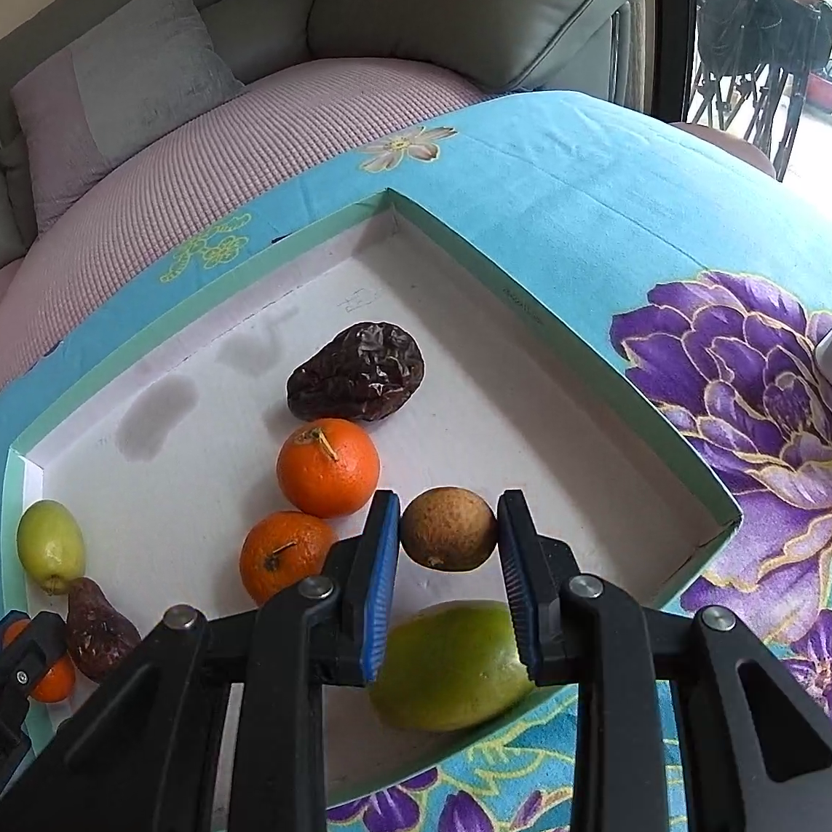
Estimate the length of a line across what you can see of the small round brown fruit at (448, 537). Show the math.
Real span ≈ 2.4 cm
Edge pixels: (448, 486), (448, 573)
Span in pixels = 573 - 486 = 87 px
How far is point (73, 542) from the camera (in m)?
0.15
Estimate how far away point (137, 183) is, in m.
0.41
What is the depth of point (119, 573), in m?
0.15
